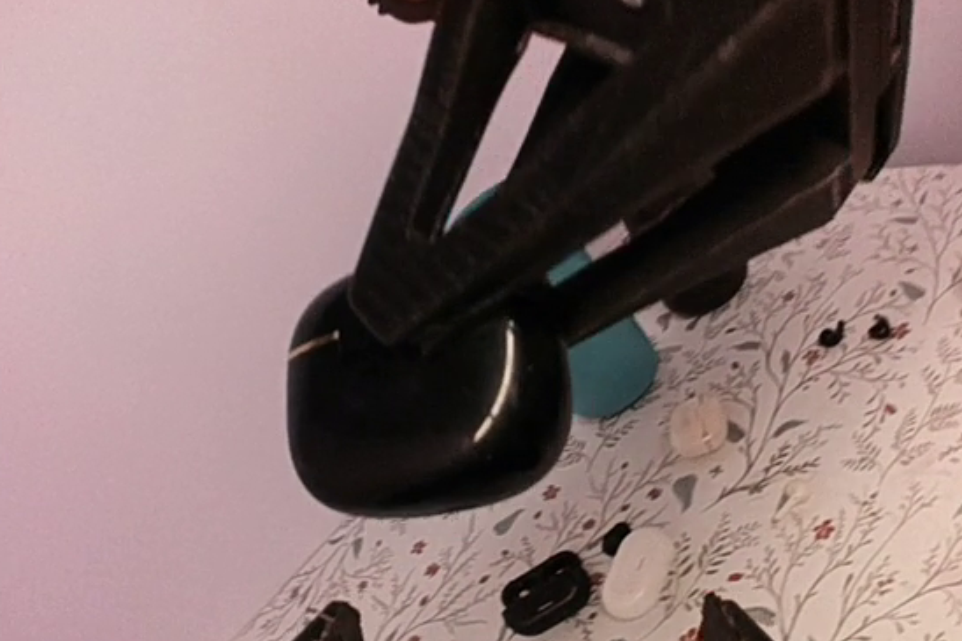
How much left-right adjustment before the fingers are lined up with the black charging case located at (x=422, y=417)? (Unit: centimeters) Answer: 1.6 cm left
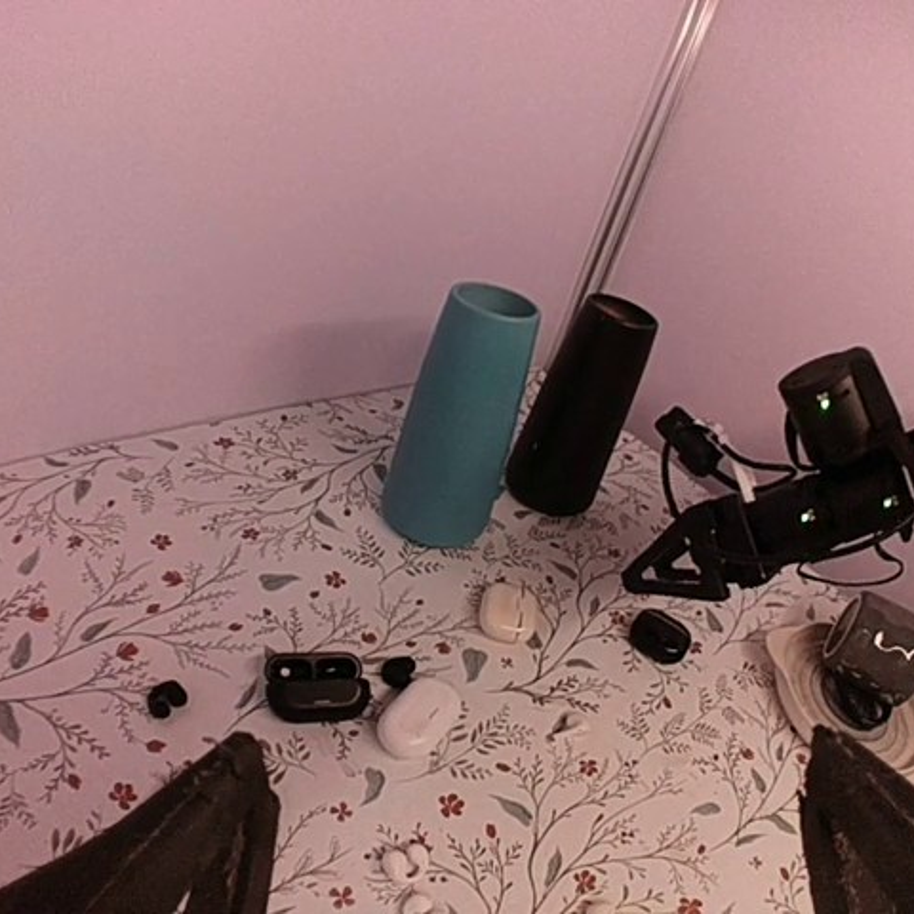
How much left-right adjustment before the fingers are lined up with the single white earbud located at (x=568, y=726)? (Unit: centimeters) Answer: 2.2 cm right
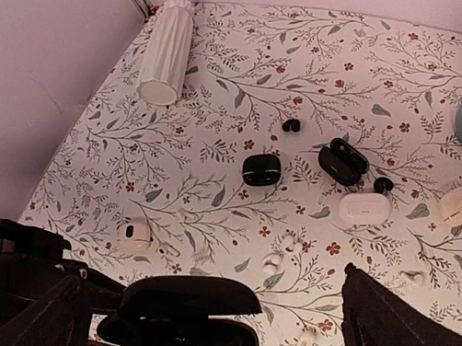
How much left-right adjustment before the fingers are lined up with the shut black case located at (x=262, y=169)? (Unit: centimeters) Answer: 7.1 cm right
